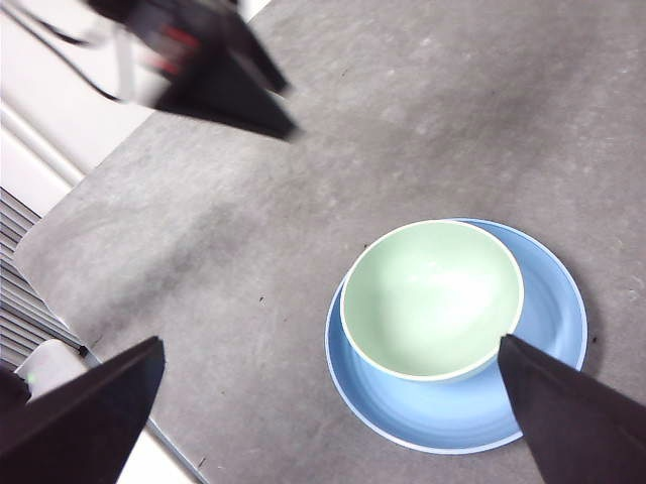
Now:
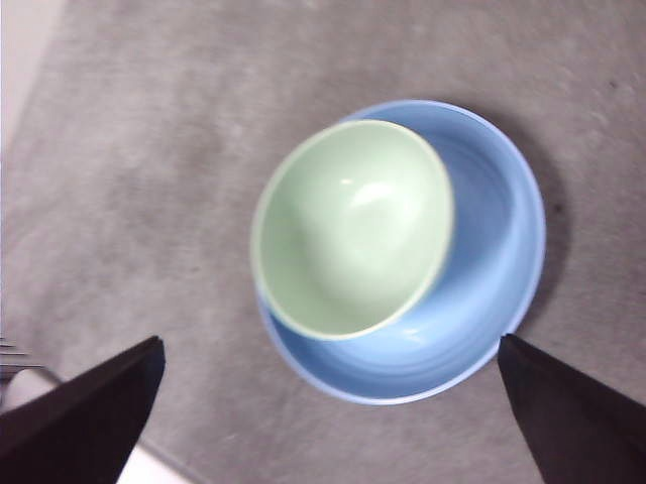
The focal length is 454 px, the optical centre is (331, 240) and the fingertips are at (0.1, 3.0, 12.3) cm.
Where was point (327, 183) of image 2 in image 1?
[409, 261]
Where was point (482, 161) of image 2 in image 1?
[541, 285]
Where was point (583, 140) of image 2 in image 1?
[623, 294]
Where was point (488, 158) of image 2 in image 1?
[546, 284]
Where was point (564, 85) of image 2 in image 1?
[615, 250]
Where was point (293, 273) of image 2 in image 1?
[363, 320]
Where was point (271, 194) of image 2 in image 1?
[365, 253]
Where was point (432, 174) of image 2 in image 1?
[508, 278]
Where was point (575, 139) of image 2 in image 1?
[617, 292]
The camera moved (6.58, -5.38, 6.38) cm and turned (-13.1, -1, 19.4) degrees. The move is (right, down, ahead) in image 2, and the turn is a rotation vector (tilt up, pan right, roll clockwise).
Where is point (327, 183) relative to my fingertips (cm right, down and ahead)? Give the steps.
In image 1: (409, 261)
Lens distortion: small
Corrected for the turn = (409, 261) rotated by (13.1, 1, -19.4) degrees = (404, 129)
Disparity in x = 404 − 327 = 77 px
Pixels from centre = 404 − 331 = 73 px
Depth = (focal length × move right − pixels from centre × move ahead) ÷ disparity = (454 × 6.58 − 73 × 6.38) ÷ 77 = (2987.32 − 465.74) ÷ 77 = 2521.58 ÷ 77 = 32.7 cm
Right of the camera = (x − centre x) × depth ÷ focal length = (327 − 331) × 32.7 ÷ 454 = -0.3 cm
Down from the camera = (y − centre y) × depth ÷ focal length = (183 − 240) × 32.7 ÷ 454 = -4.1 cm
Offset = (right, down, depth) − fingertips = (-0.3, -4.1, 32.7) − (0.1, 3.0, 12.3) = (-0.4, -7.1, 20.4) cm
Between the fingers? no
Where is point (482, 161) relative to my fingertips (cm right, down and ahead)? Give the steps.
In image 1: (541, 285)
Lens distortion: small
Corrected for the turn = (541, 285) rotated by (13.1, 1, -19.4) degrees = (541, 106)
Disparity in x = 541 − 482 = 59 px
Pixels from centre = 541 − 331 = 210 px
Depth = (focal length × move right − pixels from centre × move ahead) ÷ disparity = (454 × 6.58 − 210 × 6.38) ÷ 59 = (2987.32 − 1339.8) ÷ 59 = 1647.52 ÷ 59 = 27.9 cm
Right of the camera = (x − centre x) × depth ÷ focal length = (482 − 331) × 27.9 ÷ 454 = 9.3 cm
Down from the camera = (y − centre y) × depth ÷ focal length = (161 − 240) × 27.9 ÷ 454 = -4.9 cm
Offset = (right, down, depth) − fingertips = (9.3, -4.9, 27.9) − (0.1, 3.0, 12.3) = (9.2, -7.9, 15.6) cm
Between the fingers? no
